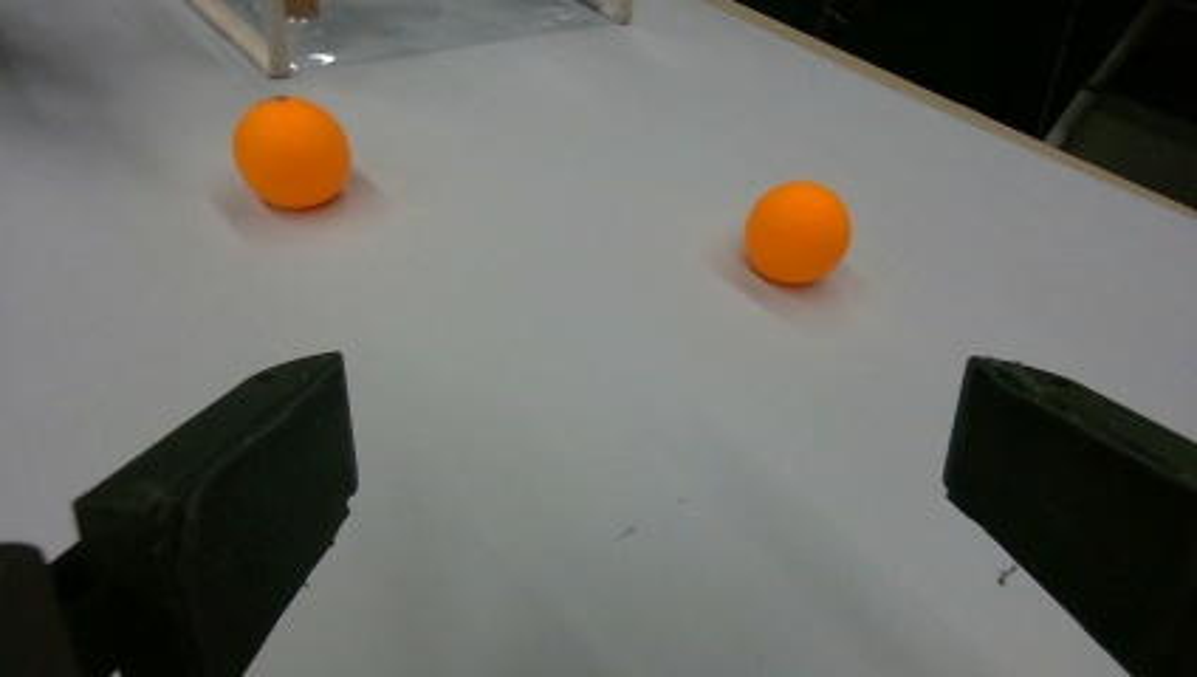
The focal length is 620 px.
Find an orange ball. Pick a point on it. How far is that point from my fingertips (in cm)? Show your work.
Where the fingertips would meet: pixel (646, 373), depth ≈ 11.2 cm
Orange ball: pixel (289, 136), depth ≈ 21.3 cm
Forward = object depth - fingertip depth = 21.3 - 11.2 = 10.1 cm
Right of the fingertips ≈ -11.6 cm
Down from the fingertips ≈ -7.7 cm
Distance = √(forward² + right² + down²) = √(10.1² + (-11.6)² + (-7.7)²) = 17.2 cm
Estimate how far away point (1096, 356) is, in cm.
24.5
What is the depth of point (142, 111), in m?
0.269
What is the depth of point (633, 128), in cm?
32.5
